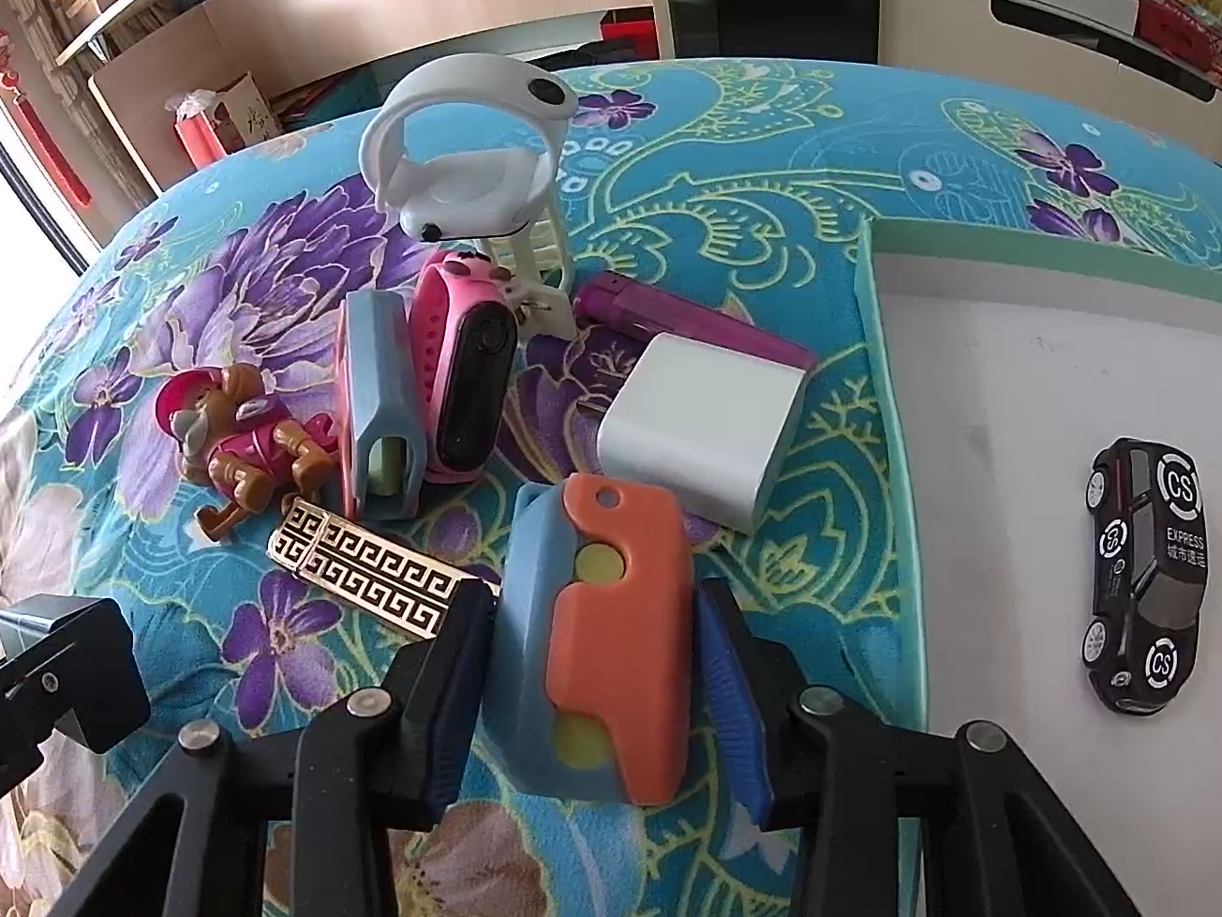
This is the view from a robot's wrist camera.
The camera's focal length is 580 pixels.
- To separate the gold patterned bar from the white charger block located at (701, 422) by inserting the gripper between them, on which side of the gold patterned bar does it enter in the image, left or right?
= right
- If the gold patterned bar were turned to face away from the white charger block located at (701, 422), which way would it face in the image, left or right?
= left
